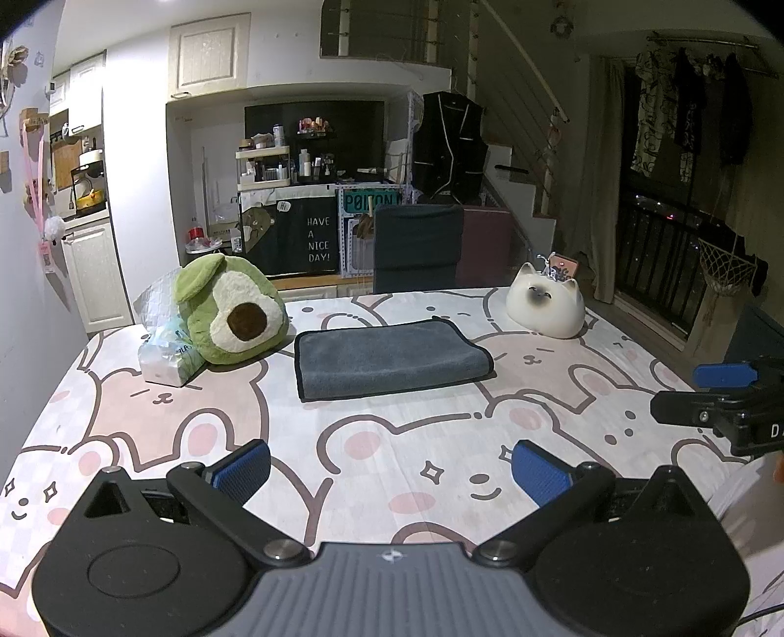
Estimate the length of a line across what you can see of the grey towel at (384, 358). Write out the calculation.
True size ~ 29.3 cm
Endpoints: (295, 369), (481, 347)
Size in pixels = sqrt((481 - 295)**2 + (369 - 347)**2) = 187 px
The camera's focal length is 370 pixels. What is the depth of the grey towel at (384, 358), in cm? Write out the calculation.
Distance from the camera = focal length * true size / size in pixels = 370 * 29.3 / 187 = 58.0 cm
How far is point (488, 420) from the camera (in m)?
0.47
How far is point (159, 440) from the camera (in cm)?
40.9
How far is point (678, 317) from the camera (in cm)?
217.1
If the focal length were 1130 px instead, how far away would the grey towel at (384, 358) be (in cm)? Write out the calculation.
Distance from the camera = focal length * true size / size in pixels = 1130 * 29.3 / 187 = 177.1 cm
